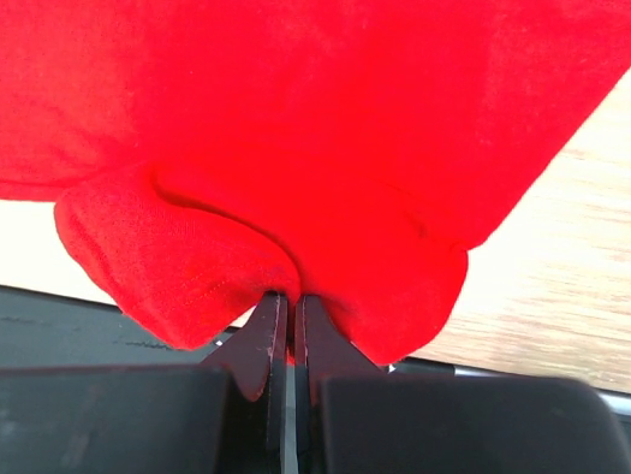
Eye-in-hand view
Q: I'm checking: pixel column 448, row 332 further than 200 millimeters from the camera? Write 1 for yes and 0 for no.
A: 1
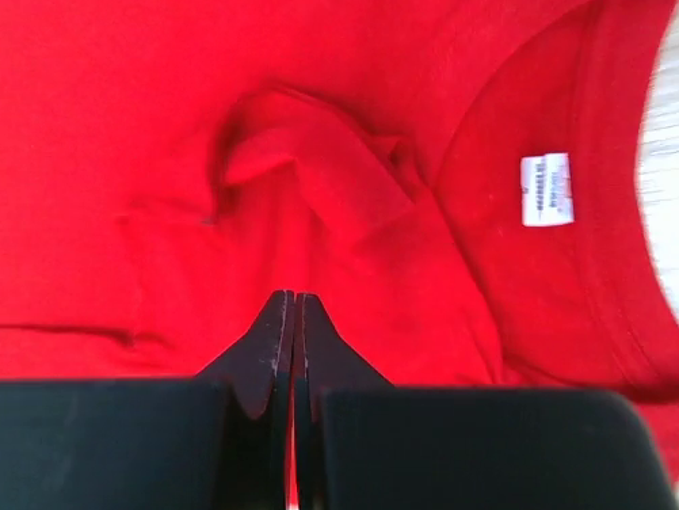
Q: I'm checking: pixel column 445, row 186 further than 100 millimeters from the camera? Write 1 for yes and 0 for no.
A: 1
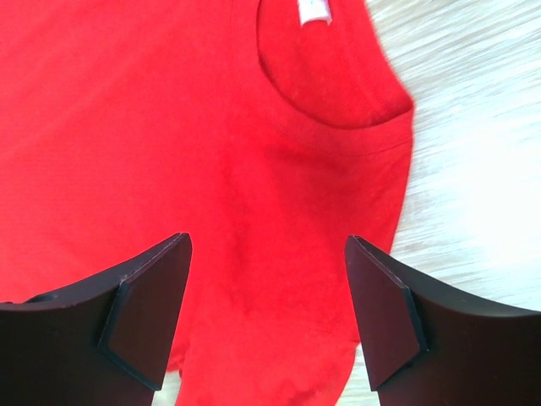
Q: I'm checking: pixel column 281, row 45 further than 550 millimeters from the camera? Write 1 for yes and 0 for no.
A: 0
